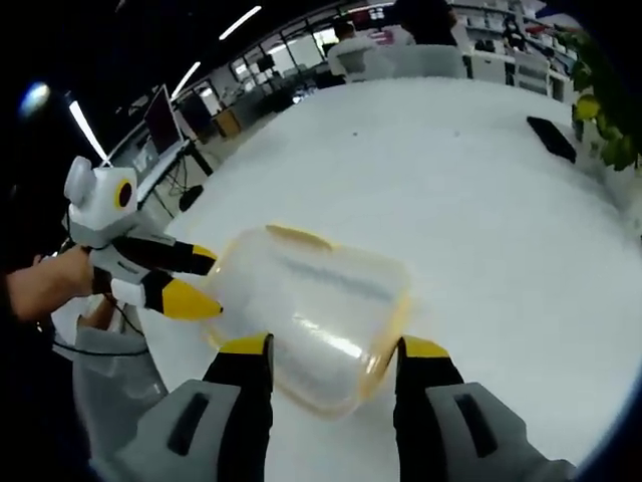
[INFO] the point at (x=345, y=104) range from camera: 57 cm.
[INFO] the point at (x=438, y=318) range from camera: 16 cm.
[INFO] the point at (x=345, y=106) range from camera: 56 cm.
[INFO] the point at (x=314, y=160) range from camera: 39 cm.
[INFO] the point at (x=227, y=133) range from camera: 425 cm.
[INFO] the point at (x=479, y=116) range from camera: 31 cm.
